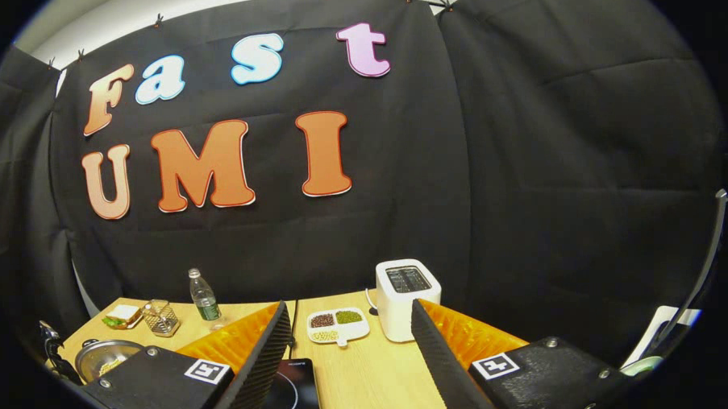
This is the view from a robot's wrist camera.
**Need to know the nearer one: the point at <334, 316> or the point at <443, 258>.
(a) the point at <443, 258>
(b) the point at <334, 316>**
b

**Which sits closer to the camera, the point at <226, 43> or the point at <443, 17>, in this frame?
(a) the point at <226, 43>
(b) the point at <443, 17>**
a

**depth of the point at <333, 371>
(a) 26.8 inches
(b) 16.9 inches**
b

**If I drew a straight line from the point at <172, 219> to the point at <334, 316>, how long would it be?
(a) 76.6 inches
(b) 43.6 inches
(c) 24.9 inches
(d) 14.2 inches**
c

**Calculate the distance from the point at <443, 258> to the point at <455, 134>.
(a) 7.8 inches
(b) 21.2 inches
(c) 12.9 inches
(d) 4.8 inches**
b

**How far does the camera sit from the point at <172, 219>?
(a) 27.5 inches
(b) 55.7 inches**
a

